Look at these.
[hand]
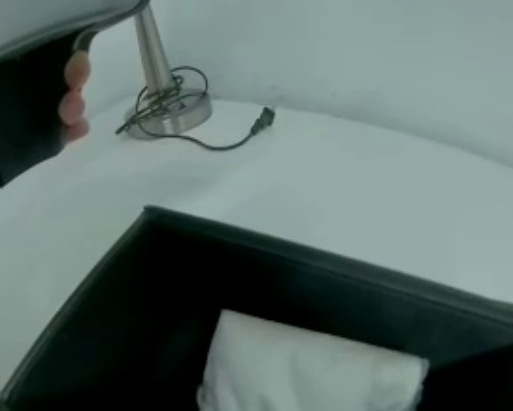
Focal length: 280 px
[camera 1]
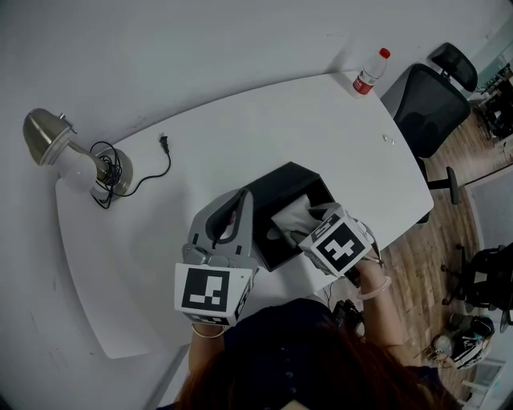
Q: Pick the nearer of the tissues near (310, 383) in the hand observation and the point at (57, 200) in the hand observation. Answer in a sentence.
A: Looking at the tissues near (310, 383) in the hand observation and the point at (57, 200) in the hand observation, the camera sits closer to the tissues near (310, 383) in the hand observation.
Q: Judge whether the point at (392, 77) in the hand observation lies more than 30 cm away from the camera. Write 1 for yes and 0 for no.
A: 1
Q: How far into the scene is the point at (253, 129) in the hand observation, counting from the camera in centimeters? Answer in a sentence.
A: The point at (253, 129) in the hand observation is at a depth of 41.8 cm.
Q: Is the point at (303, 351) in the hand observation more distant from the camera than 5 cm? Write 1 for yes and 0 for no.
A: 1
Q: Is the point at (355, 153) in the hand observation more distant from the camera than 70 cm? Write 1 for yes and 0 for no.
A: 0
